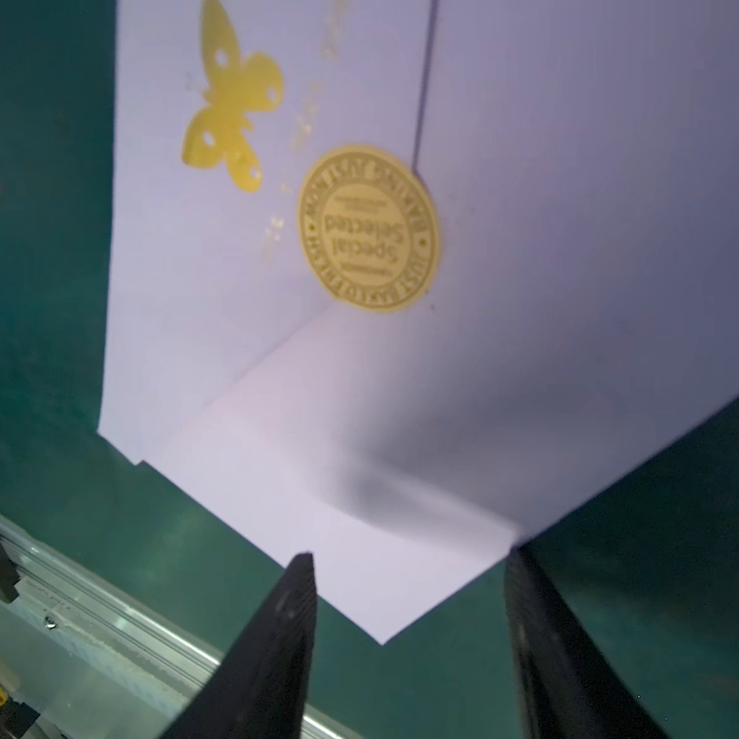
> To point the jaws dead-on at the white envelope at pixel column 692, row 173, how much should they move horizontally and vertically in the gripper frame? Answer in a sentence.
To aim the arm at the white envelope at pixel column 692, row 173, jog it 3.6 centimeters right and 8.3 centimeters up.
